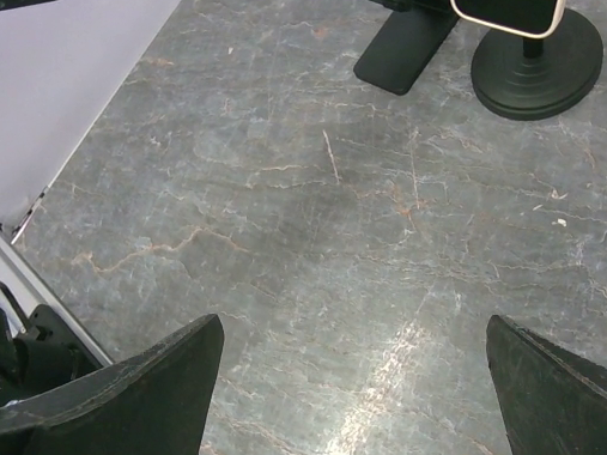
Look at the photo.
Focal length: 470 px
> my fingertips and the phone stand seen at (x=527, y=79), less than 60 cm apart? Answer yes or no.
Yes.
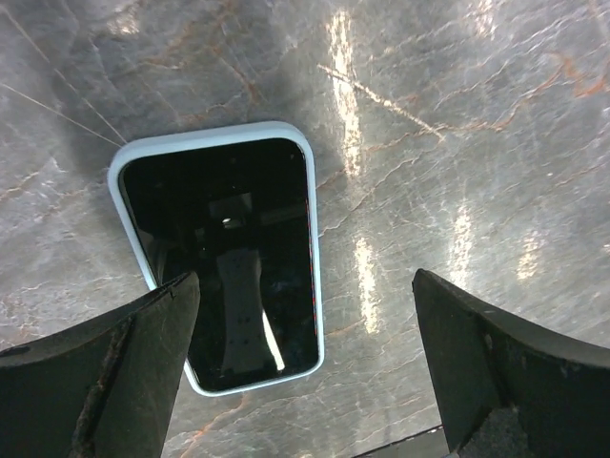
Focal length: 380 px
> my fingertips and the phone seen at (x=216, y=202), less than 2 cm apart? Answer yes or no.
No.
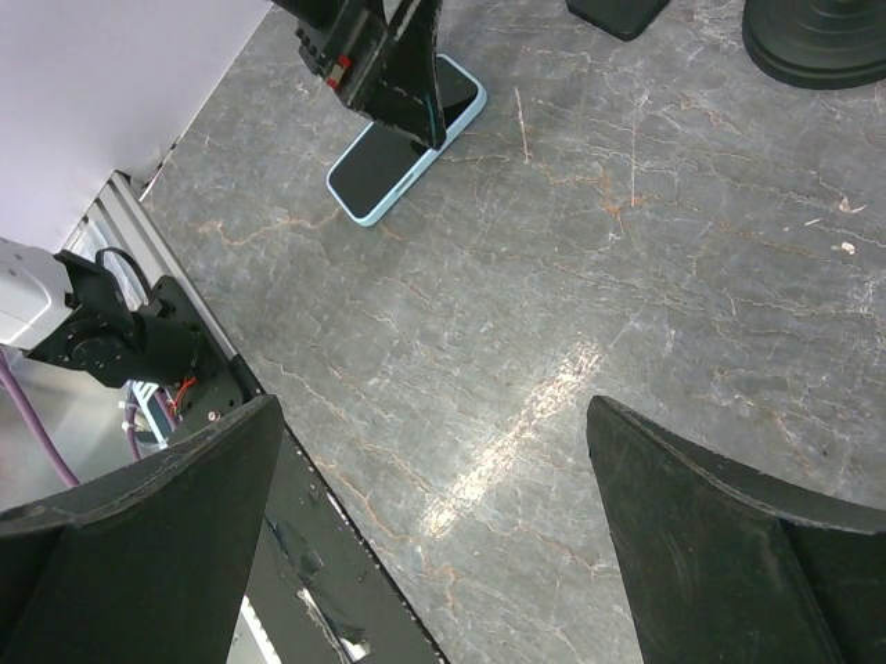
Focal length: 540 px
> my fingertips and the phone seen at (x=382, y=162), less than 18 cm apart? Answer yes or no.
No.
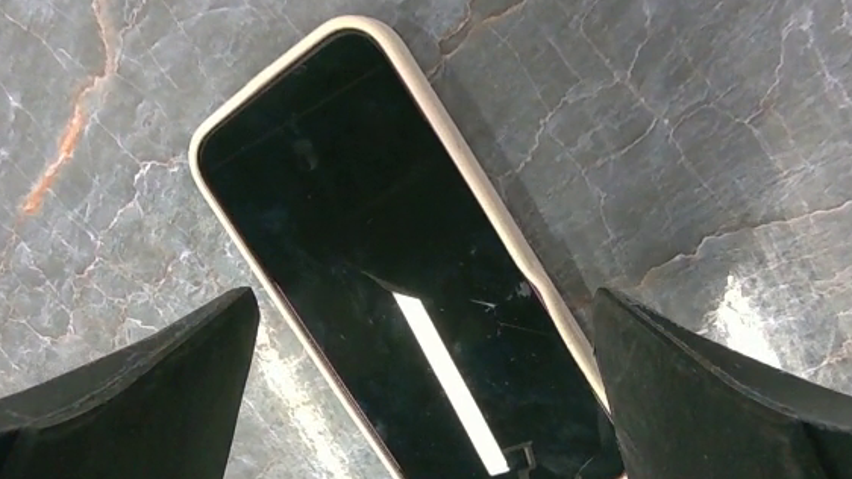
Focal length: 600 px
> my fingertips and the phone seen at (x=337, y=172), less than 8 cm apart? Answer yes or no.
Yes.
